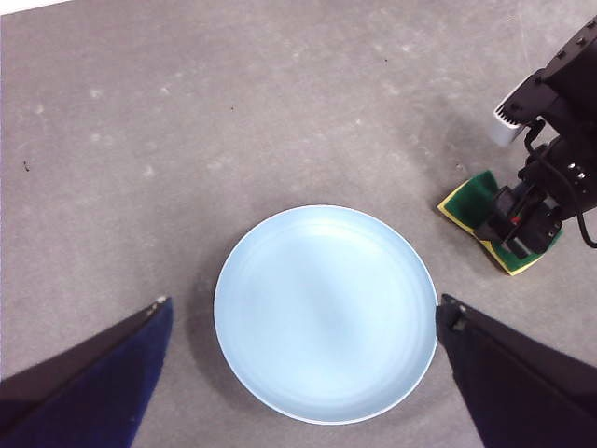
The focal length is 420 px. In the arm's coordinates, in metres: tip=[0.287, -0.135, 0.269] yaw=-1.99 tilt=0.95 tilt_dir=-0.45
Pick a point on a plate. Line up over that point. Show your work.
Plate: at (326, 313)
Where the gripper would land: (292, 434)
Offset right in the picture ≈ 0.029 m
Offset up in the picture ≈ 0.099 m
Picture right, in the arm's axes = (cos(yaw), sin(yaw)) = (cos(-1.99), sin(-1.99)) = (-0.407, -0.913)
Picture up, in the arm's axes = (-sin(yaw), cos(yaw)) = (0.913, -0.407)
Move = offset right × picture right + offset up × picture up = 0.029 × (-0.407, -0.913) + 0.099 × (0.913, -0.407) = (0.079, -0.067) m
New position = tip + move = (0.287, -0.135) + (0.079, -0.067) = (0.366, -0.202) m
Distance to move = √(0.079² + (-0.067)²) = 0.104 m
Lined up before moving (within 0.02 m)? 0.104 ≥ 0.02, so no
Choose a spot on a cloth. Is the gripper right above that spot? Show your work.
Cloth: at (471, 198)
Where the gripper would land: (292, 434)
Offset right in the picture ≈ 0.178 m
Offset up in the picture ≈ 0.211 m
Picture right, in the arm's axes = (cos(yaw), sin(yaw)) = (cos(-1.99), sin(-1.99)) = (-0.407, -0.913)
Picture up, in the arm's axes = (-sin(yaw), cos(yaw)) = (0.913, -0.407)
Move = offset right × picture right + offset up × picture up = 0.178 × (-0.407, -0.913) + 0.211 × (0.913, -0.407) = (0.120, -0.248) m
New position = tip + move = (0.287, -0.135) + (0.120, -0.248) = (0.407, -0.383) m
Distance to move = √(0.120² + (-0.248)²) = 0.276 m
Lined up (within 0.02 m)? 0.276 ≥ 0.02, so no
